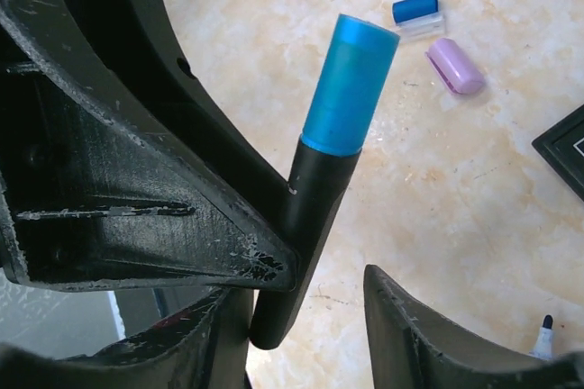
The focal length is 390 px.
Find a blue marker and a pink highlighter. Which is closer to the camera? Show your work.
Blue marker: at (363, 44), depth ~ 9.1 cm
Pink highlighter: at (461, 76), depth ~ 25.2 cm
Comparison: 9.1 < 25.2
Closer to the camera: blue marker
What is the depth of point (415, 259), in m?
0.27
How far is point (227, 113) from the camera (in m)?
0.37
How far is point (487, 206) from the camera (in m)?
0.25
